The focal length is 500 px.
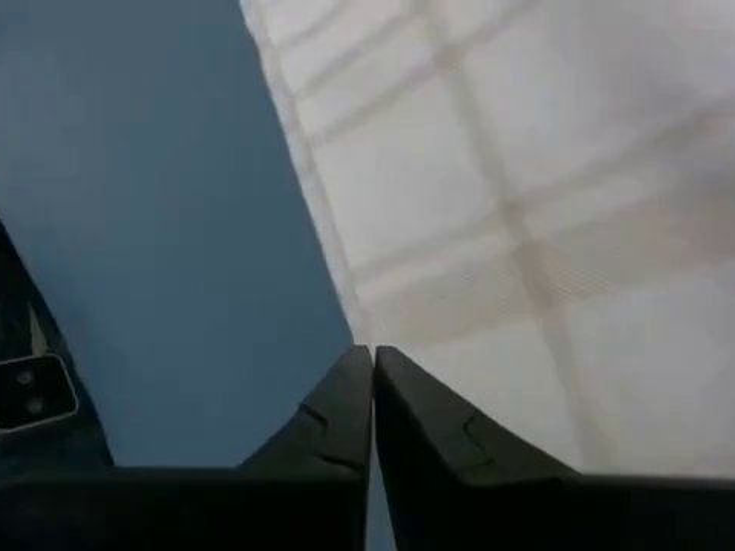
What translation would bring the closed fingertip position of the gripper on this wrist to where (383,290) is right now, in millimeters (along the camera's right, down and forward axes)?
(4, -14, 60)

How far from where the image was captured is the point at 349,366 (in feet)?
0.30

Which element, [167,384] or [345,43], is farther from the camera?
[167,384]

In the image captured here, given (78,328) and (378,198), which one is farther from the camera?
(78,328)

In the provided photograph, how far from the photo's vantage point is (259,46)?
0.638 feet

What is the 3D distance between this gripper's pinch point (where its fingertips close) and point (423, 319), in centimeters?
5.5

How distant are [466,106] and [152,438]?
0.710ft

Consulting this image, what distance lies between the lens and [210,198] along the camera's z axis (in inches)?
8.46

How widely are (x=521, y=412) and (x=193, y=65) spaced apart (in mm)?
194

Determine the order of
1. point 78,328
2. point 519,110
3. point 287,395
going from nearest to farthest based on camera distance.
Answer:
point 519,110, point 287,395, point 78,328

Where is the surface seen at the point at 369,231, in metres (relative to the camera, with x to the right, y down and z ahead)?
(0.000, -0.015, 0.171)

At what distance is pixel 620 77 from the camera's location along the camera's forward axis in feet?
0.42

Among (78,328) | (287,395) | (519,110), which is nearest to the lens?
(519,110)

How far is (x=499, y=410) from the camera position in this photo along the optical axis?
15.0 centimetres

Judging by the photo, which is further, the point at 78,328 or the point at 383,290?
the point at 78,328

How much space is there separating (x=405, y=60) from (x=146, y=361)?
18.9cm

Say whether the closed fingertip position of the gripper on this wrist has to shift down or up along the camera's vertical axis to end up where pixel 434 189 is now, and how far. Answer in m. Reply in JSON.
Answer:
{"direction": "up", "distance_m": 0.046}

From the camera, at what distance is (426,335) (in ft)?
0.53

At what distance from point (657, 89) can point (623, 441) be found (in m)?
0.09

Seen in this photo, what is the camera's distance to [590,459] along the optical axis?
137mm

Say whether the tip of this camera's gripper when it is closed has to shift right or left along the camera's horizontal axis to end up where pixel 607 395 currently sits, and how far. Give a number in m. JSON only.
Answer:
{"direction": "right", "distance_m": 0.061}

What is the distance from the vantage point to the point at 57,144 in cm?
28.6

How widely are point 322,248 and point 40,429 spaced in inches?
7.58

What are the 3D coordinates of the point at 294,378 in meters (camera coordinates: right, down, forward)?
(-0.029, 0.040, 0.193)

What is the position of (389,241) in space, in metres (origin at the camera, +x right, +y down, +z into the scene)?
(0.007, -0.011, 0.167)

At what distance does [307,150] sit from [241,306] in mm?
71

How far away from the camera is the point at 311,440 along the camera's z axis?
0.209 ft
